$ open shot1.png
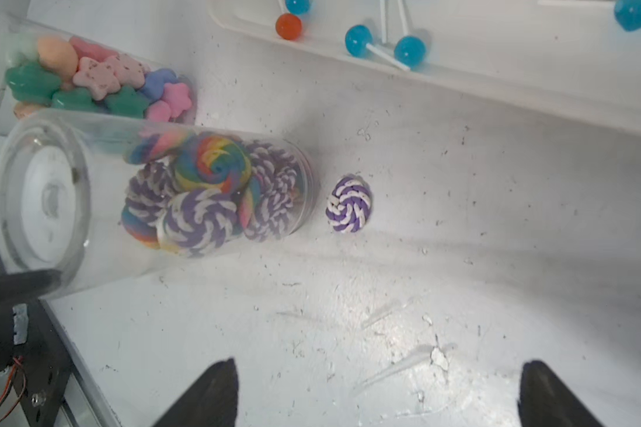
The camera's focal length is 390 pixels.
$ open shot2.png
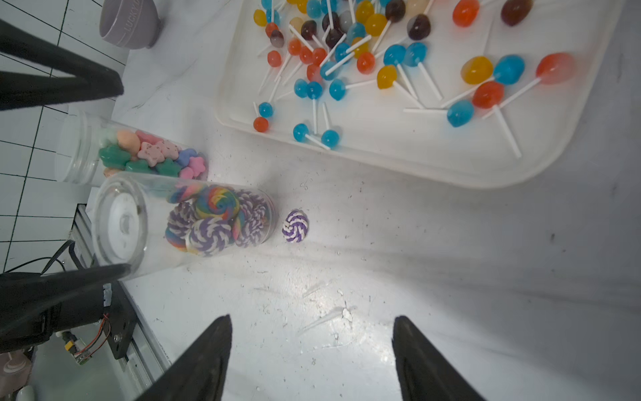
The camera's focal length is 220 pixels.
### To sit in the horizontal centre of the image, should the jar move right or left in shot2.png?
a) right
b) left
a

